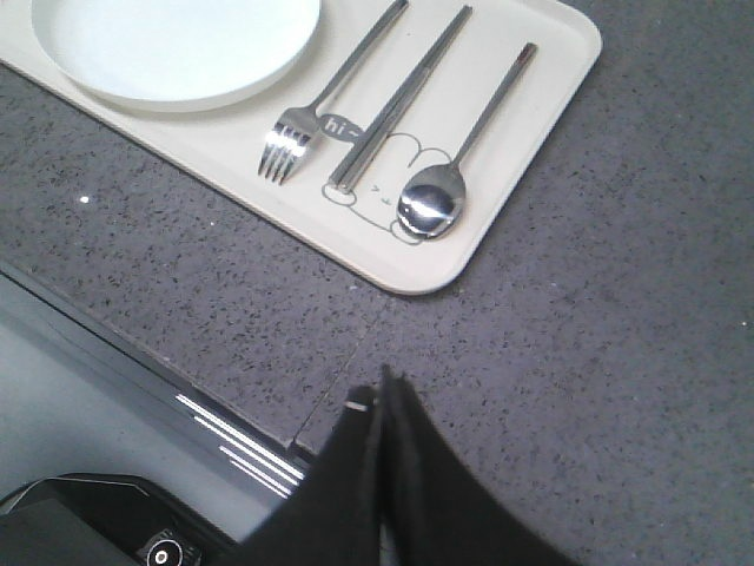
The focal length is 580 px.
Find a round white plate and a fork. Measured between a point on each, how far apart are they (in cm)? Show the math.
Round white plate: at (163, 56), depth ≈ 37.6 cm
Fork: at (286, 142), depth ≈ 34.4 cm
Difference in the image plane ≈ 10.4 cm
Depth difference = 37.6 - 34.4 = 3.2 cm
Total distance = sqrt(difference in the image plane^2 + depth difference^2) = sqrt(10.4^2 + 3.2^2) = 10.9 cm
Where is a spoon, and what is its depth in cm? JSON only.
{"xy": [430, 203], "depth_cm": 33.7}
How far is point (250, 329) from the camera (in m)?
0.300
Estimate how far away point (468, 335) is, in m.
0.307
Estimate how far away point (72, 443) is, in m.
1.015
